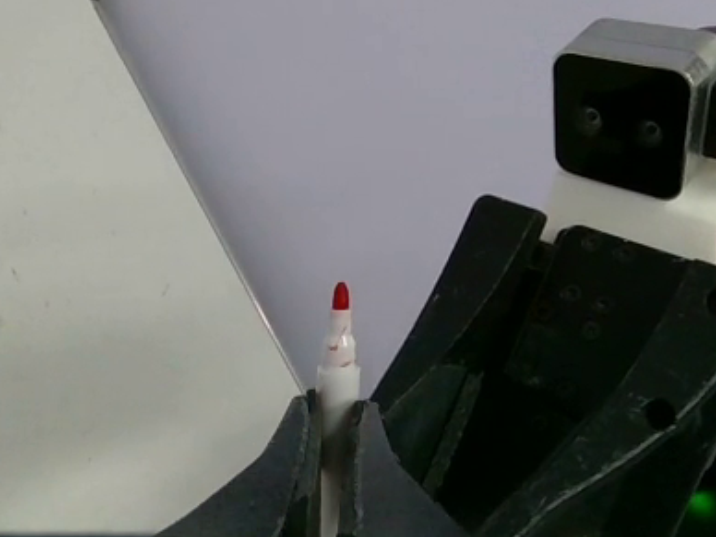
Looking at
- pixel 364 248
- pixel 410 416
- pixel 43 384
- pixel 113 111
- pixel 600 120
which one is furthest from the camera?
pixel 364 248

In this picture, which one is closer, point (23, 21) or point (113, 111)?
point (23, 21)

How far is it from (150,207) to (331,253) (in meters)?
0.20

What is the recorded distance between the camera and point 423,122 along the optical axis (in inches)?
28.82

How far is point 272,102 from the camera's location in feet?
2.59

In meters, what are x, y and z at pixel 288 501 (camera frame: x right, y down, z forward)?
(-0.009, 0.029, 0.090)

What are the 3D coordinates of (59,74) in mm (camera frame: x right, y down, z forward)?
(-271, -175, 675)

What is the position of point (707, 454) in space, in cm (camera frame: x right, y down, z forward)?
(8.5, 4.5, 17.0)

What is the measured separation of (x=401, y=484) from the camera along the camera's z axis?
0.312ft

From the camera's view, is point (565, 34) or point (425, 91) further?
point (425, 91)

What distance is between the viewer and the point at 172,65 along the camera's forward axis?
0.83 metres

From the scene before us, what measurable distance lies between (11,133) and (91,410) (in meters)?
0.23

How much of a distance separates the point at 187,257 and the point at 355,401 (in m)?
0.58

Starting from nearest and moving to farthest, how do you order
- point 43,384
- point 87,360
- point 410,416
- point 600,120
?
point 410,416
point 600,120
point 43,384
point 87,360

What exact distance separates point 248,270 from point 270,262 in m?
0.03

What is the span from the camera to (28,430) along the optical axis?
1.500 ft

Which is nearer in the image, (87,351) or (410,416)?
(410,416)

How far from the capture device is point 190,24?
32.08 inches

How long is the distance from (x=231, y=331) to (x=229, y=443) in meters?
0.12

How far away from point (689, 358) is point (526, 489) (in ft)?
0.17

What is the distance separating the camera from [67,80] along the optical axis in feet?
2.23

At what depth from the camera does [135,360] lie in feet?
1.87

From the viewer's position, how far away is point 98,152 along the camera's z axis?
2.179 feet
